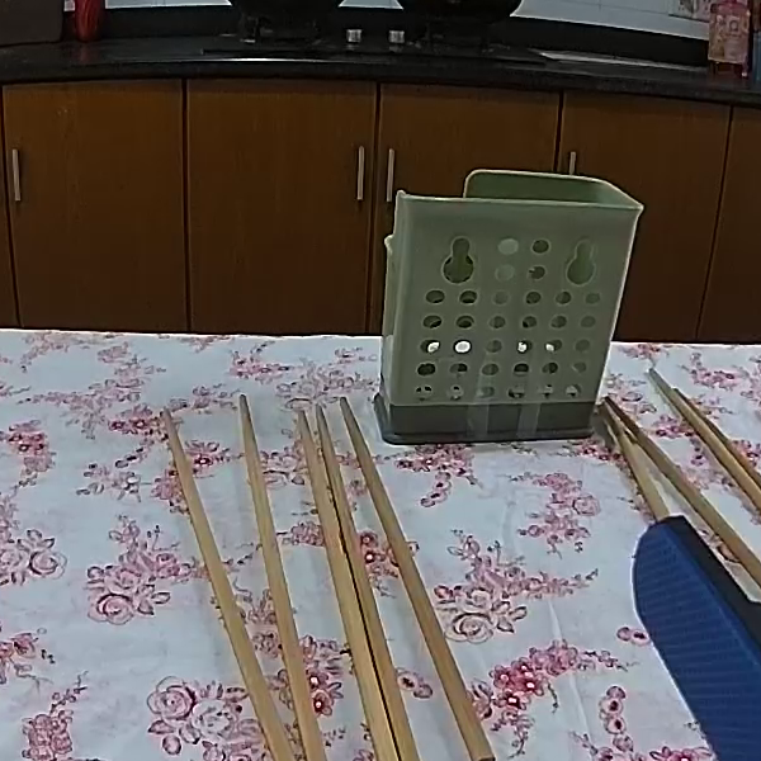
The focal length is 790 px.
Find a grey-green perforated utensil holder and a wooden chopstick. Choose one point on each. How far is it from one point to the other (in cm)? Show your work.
Grey-green perforated utensil holder: pixel (506, 275), depth ~ 39.7 cm
Wooden chopstick: pixel (197, 515), depth ~ 36.0 cm
Difference across the image ~ 19.3 cm
Depth difference = 39.7 - 36.0 = 3.7 cm
Total distance = sqrt(difference across the image**2 + depth difference**2) = sqrt(19.3**2 + 3.7**2) = 19.7 cm
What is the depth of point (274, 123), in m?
1.490
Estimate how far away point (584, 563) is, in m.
0.330
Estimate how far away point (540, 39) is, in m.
1.971
